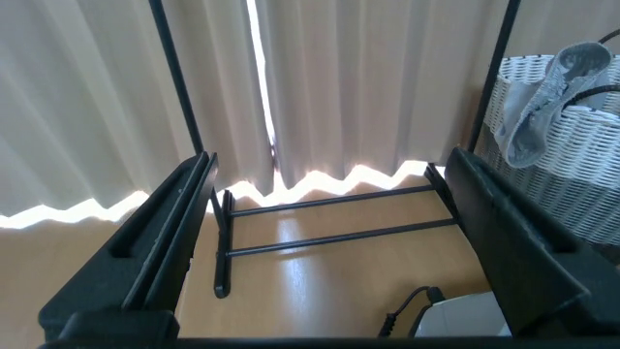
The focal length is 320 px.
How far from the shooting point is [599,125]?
582mm

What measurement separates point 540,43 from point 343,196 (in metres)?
0.725

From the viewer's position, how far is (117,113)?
897 millimetres

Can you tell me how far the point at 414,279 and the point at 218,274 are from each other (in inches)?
20.54

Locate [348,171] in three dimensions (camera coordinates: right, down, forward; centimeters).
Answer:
(14.8, -0.9, 110.8)

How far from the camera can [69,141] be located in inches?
36.51

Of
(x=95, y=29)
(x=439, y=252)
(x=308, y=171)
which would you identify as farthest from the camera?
(x=308, y=171)

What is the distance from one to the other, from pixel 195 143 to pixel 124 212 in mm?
545

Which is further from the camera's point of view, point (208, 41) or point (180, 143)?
point (180, 143)

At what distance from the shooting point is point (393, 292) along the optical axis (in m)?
0.811

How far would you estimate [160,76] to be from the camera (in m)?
0.851

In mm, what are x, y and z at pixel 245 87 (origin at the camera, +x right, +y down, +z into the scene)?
(-164, -234, 862)

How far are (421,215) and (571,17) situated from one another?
678 mm

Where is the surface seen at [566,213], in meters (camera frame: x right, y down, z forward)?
(0.582, 0.090, 0.697)

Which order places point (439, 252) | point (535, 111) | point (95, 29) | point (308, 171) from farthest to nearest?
point (308, 171), point (439, 252), point (95, 29), point (535, 111)

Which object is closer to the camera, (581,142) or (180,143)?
(581,142)

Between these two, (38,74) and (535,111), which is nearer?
(535,111)

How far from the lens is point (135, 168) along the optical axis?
1.039m

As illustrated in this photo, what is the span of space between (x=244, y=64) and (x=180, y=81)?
0.207 meters

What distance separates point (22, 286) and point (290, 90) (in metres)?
0.949

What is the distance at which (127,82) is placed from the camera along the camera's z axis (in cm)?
84.0

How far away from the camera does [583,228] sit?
0.699m

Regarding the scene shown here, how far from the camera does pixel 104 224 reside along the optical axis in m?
1.058
